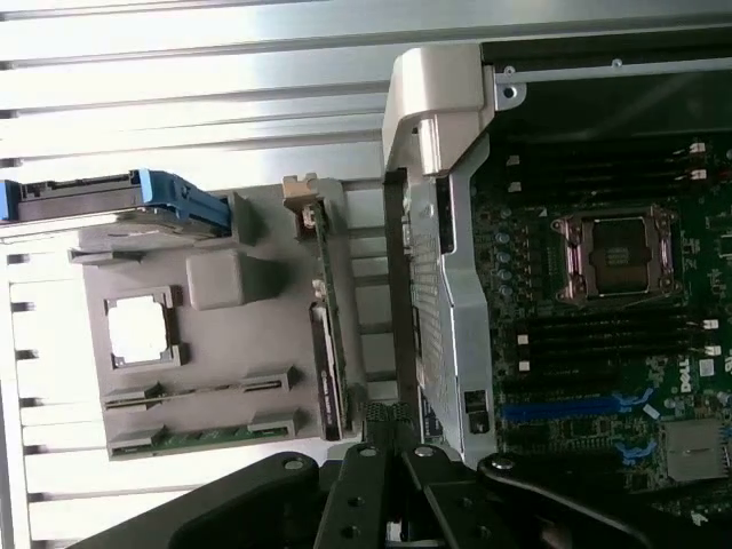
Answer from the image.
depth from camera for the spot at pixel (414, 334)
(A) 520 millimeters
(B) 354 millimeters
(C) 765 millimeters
B

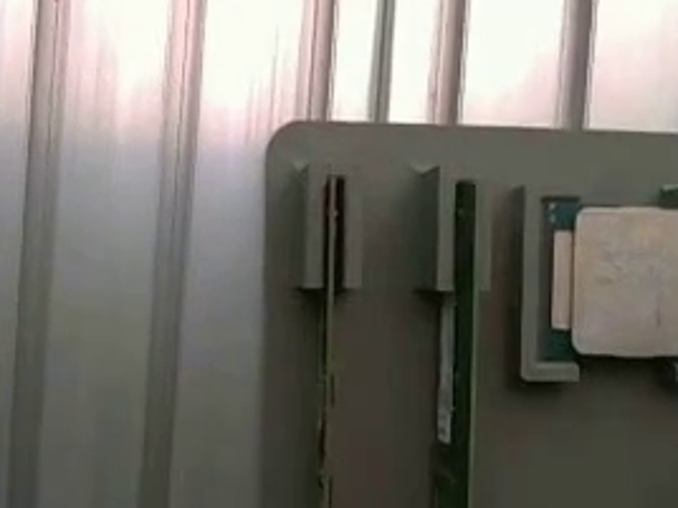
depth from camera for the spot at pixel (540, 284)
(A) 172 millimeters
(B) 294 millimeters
B

